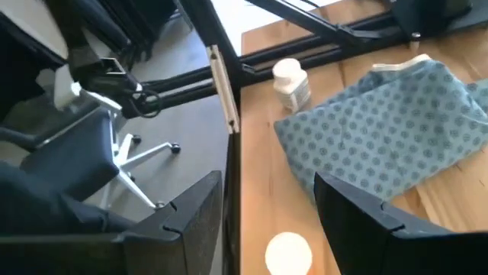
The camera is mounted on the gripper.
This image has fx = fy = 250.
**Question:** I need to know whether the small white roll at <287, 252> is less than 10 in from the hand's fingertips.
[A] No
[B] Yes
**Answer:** [B]

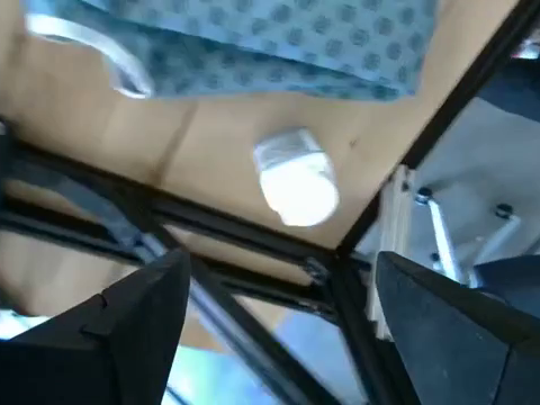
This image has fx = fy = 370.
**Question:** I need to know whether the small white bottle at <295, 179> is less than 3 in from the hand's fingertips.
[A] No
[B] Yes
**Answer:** [A]

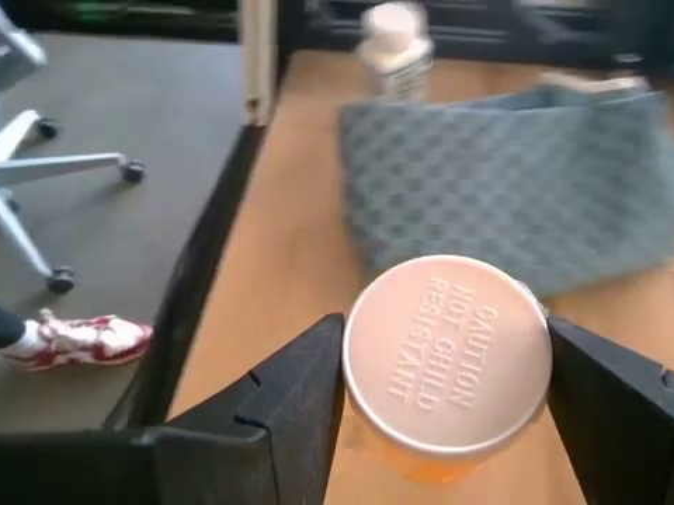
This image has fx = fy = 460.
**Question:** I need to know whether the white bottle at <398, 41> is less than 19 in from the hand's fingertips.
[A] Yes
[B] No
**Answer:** [A]

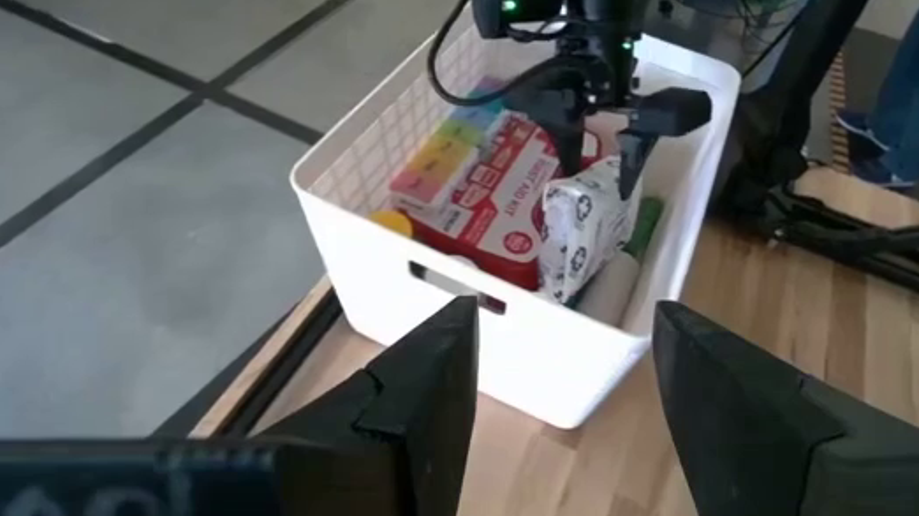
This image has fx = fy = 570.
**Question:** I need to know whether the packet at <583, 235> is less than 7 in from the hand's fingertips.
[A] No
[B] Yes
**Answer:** [A]

